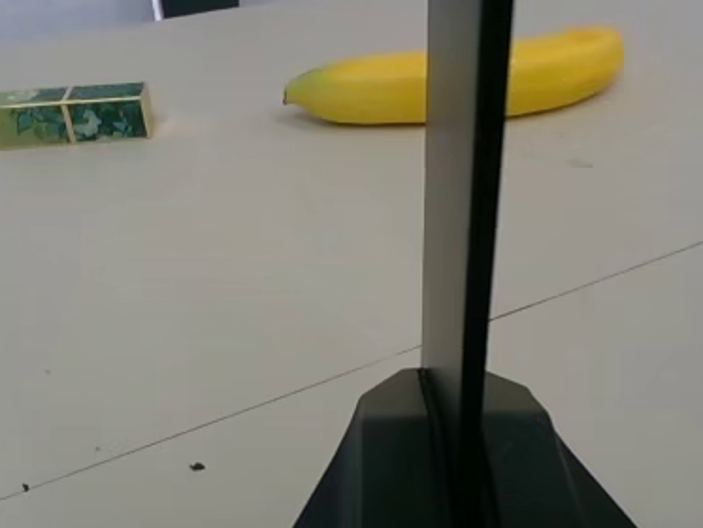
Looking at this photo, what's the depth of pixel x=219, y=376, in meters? About 0.211 m.
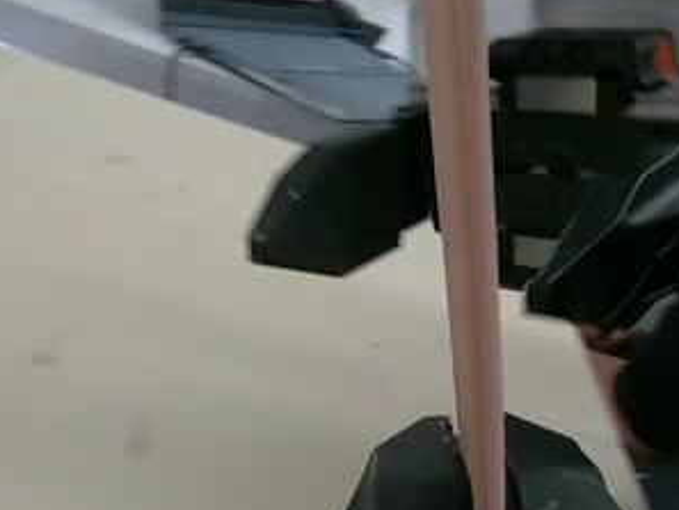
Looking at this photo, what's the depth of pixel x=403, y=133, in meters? About 0.224 m.
